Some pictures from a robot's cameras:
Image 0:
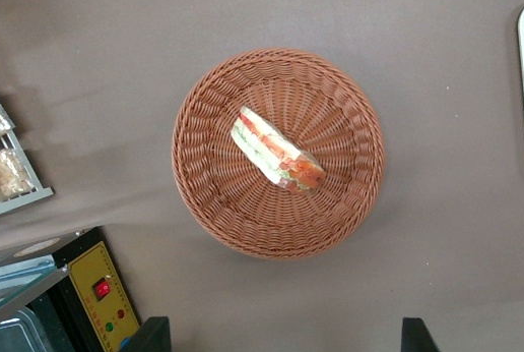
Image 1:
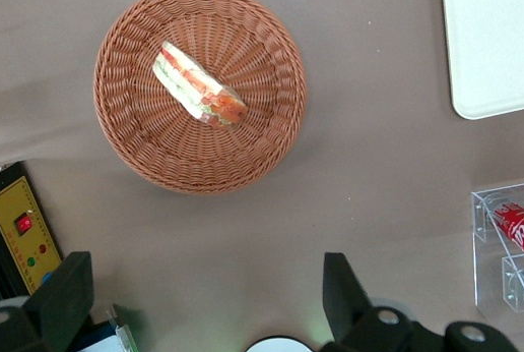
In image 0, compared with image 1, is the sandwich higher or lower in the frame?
lower
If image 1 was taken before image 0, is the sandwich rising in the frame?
no
